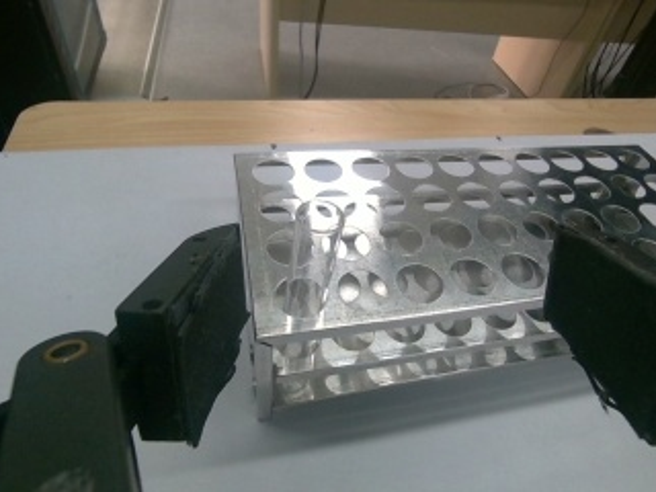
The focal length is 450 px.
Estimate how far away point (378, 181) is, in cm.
21.2
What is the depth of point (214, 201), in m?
0.296
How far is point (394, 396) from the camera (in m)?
0.218
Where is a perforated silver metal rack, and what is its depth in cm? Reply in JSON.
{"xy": [454, 210], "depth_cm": 20.5}
